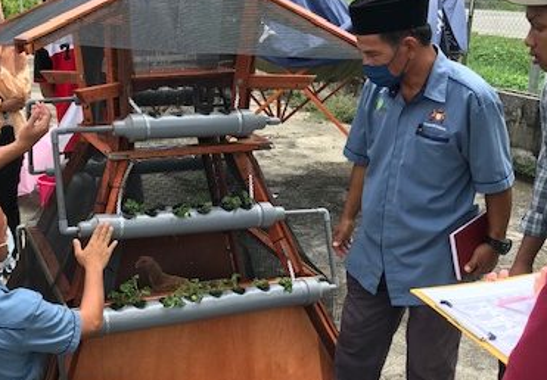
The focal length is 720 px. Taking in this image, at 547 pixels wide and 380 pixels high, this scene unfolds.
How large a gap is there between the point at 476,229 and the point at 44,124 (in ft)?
5.11

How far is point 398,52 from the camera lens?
2.41 metres

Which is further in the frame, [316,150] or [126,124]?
[316,150]

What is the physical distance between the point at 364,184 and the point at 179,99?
0.83 metres

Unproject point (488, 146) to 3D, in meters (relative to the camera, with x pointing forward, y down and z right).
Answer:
(2.45, -0.14, 0.70)

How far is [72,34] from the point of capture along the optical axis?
2.49 m

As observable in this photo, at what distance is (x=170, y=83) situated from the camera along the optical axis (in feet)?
9.45

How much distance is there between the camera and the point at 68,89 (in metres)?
4.10

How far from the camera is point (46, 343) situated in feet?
6.94

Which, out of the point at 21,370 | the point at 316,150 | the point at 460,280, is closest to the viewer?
the point at 21,370

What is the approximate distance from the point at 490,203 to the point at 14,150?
1681 millimetres

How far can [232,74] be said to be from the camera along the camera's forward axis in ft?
9.40

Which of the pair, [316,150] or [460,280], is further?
[316,150]

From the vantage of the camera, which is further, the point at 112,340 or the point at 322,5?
the point at 322,5

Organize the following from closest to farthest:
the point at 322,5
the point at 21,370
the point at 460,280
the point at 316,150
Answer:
the point at 21,370
the point at 460,280
the point at 322,5
the point at 316,150

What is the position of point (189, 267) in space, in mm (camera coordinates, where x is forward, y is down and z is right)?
(3131, 339, -368)

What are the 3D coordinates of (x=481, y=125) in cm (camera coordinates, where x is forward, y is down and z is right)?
(244, -21, 67)

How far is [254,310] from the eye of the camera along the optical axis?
285 centimetres

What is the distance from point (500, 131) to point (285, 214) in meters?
0.85

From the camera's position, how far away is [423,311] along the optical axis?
8.52 ft

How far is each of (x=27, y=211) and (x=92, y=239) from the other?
353 cm

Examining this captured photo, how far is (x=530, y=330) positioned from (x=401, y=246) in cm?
128

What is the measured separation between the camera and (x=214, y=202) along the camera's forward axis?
9.97 ft
